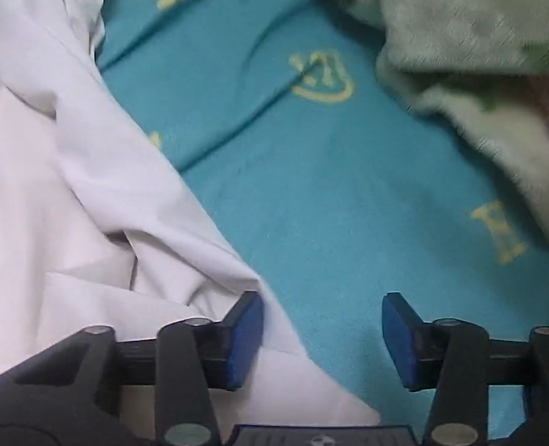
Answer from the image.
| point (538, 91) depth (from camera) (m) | 0.277 |
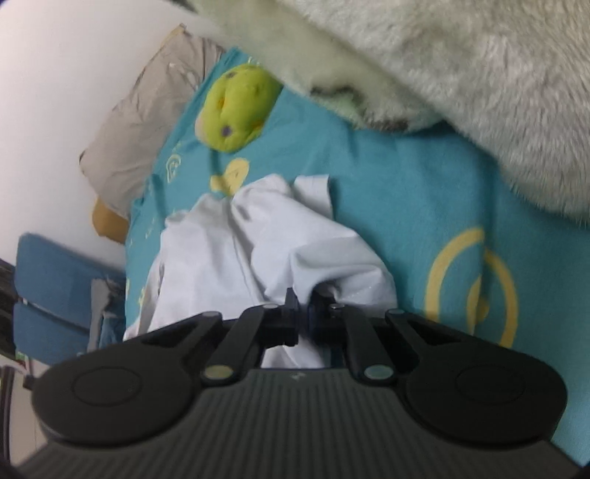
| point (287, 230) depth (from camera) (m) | 0.170 |
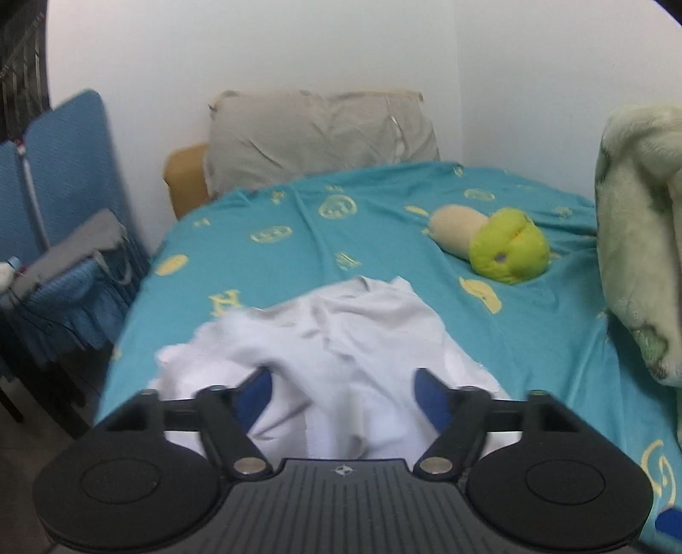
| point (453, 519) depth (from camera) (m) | 0.043 |
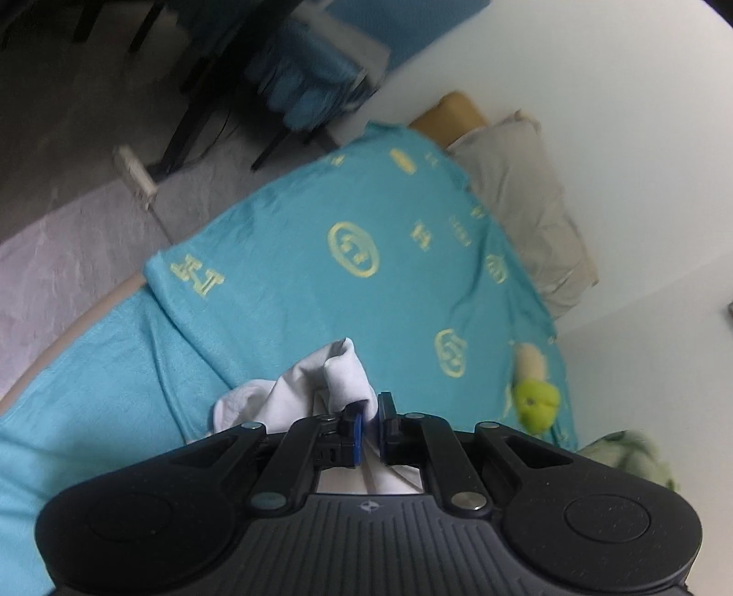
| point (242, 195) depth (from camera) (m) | 0.872 |
